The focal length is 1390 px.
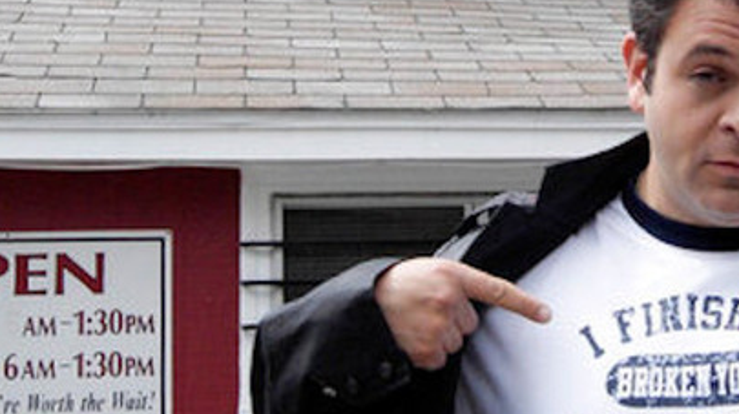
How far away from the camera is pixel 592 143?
18.5 feet

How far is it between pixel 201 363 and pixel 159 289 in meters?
0.36

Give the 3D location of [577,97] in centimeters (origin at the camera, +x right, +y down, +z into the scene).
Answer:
(86, -46, 575)

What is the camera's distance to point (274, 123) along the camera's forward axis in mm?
5531

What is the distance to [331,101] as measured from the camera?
5614 millimetres

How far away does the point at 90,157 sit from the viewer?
560 centimetres

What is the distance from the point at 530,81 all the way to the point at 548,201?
4046 mm

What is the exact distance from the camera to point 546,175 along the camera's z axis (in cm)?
206

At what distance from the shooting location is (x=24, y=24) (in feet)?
21.9

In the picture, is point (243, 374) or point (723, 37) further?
point (243, 374)

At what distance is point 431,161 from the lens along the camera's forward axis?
18.5 ft

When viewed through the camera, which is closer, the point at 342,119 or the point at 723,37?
the point at 723,37

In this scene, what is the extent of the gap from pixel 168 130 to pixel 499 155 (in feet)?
4.22

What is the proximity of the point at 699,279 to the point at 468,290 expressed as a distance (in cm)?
33

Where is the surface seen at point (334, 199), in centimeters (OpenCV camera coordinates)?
(-14, -3, 612)

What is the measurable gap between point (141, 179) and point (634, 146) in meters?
4.17

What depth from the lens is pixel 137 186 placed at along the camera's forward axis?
19.8 feet

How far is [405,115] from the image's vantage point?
218 inches

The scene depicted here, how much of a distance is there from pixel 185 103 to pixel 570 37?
2.18m

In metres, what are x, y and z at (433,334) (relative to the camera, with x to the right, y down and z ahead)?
(0.08, 0.16, 1.80)

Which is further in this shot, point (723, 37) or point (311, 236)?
point (311, 236)
